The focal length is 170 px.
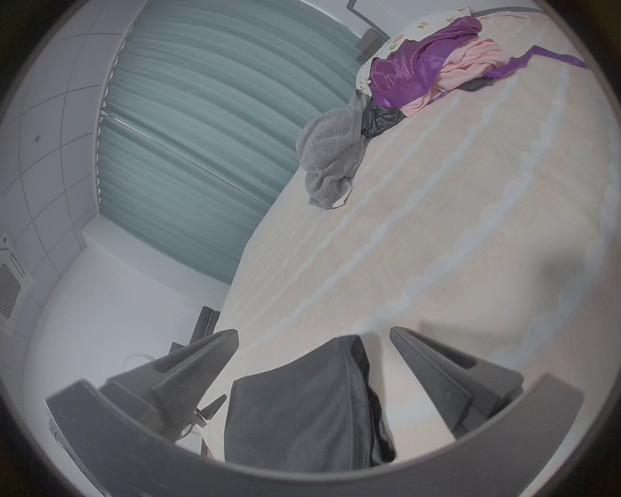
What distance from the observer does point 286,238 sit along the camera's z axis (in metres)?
0.474

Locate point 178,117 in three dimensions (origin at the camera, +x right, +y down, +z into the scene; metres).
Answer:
(-1.178, -1.172, 1.005)

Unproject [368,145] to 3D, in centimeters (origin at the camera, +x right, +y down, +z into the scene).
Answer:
(12.4, -21.8, 30.9)

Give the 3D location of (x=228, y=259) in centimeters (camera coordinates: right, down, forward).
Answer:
(-112.0, 13.8, 217.0)

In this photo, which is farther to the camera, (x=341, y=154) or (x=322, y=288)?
(x=341, y=154)

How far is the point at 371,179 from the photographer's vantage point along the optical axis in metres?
0.243

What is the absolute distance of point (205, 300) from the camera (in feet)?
7.117

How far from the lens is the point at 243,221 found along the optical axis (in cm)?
177.9

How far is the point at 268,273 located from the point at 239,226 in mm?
1565

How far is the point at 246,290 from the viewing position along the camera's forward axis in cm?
60.4

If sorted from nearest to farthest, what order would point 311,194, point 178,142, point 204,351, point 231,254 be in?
point 204,351, point 311,194, point 178,142, point 231,254

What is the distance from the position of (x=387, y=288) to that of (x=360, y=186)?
186mm

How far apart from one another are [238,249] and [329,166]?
6.613 ft

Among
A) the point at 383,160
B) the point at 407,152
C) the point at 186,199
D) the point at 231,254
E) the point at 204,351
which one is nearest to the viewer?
the point at 204,351

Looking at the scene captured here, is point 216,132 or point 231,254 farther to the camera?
point 231,254

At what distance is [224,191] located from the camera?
153.2cm

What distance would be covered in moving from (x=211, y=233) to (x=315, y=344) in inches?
83.52

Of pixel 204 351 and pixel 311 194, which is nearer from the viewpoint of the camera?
pixel 204 351

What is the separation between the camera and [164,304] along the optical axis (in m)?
1.992

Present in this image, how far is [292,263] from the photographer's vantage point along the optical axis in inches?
13.50

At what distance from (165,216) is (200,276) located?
1047mm

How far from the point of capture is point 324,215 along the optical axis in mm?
325

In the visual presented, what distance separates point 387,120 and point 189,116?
66.65 inches
